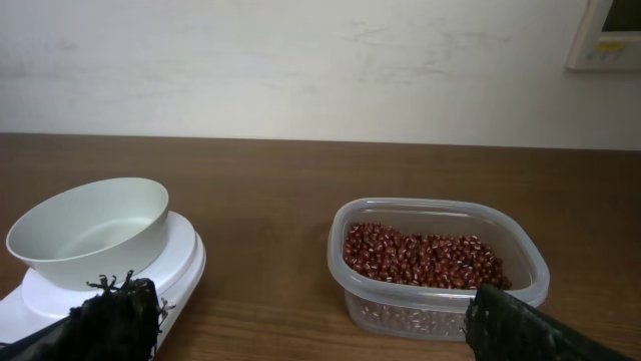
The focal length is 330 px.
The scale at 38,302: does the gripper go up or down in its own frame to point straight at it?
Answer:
down
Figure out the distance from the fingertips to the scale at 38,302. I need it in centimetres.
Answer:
29.1cm
